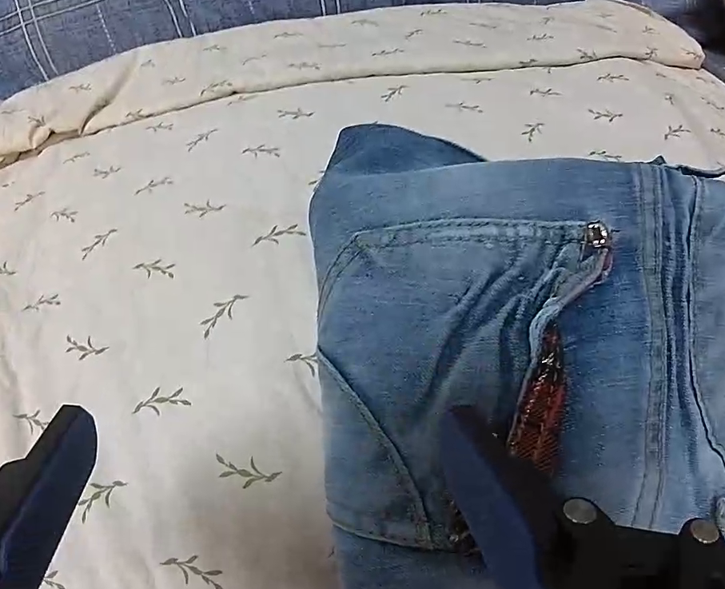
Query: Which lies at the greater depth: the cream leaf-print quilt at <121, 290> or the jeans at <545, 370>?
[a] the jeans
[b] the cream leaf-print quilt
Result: [b]
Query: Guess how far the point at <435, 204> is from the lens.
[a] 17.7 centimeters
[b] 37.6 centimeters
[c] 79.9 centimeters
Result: [a]
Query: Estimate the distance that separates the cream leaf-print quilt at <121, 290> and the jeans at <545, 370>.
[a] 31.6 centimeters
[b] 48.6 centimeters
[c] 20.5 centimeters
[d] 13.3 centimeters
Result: [c]
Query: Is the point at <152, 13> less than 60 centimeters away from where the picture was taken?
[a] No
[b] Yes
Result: [b]
